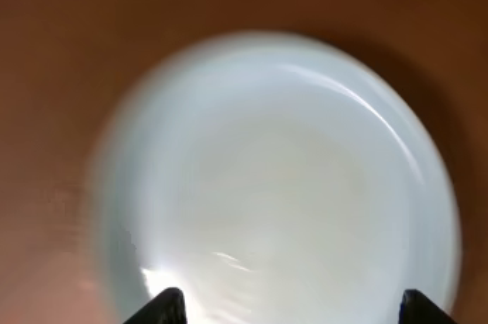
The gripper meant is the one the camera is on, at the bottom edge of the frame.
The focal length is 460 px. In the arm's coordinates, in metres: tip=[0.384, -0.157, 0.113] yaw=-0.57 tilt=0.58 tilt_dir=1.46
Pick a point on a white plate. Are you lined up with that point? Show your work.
White plate: pixel (275, 203)
Where the gripper would land: (367, 240)
Gap right in the picture ≈ -0.045 m
Gap up in the picture ≈ 0.016 m
Picture right, in the arm's axes = (cos(yaw), sin(yaw)) = (cos(-0.57), sin(-0.57)) = (0.842, -0.540)
Picture up, in the arm's axes = (-sin(yaw), cos(yaw)) = (0.540, 0.842)
Move = gap right * picture right + gap up * picture up = -0.045 * (0.842, -0.540) + 0.016 * (0.540, 0.842) = (-0.029, 0.038) m
Goal = tip + move = (0.384, -0.157) + (-0.029, 0.038) = (0.355, -0.119) m
Distance to move = sqrt((-0.029)^2 + 0.038^2) = 0.048 m
Lined up (within 0.02 m)? 0.048 >= 0.02, so no
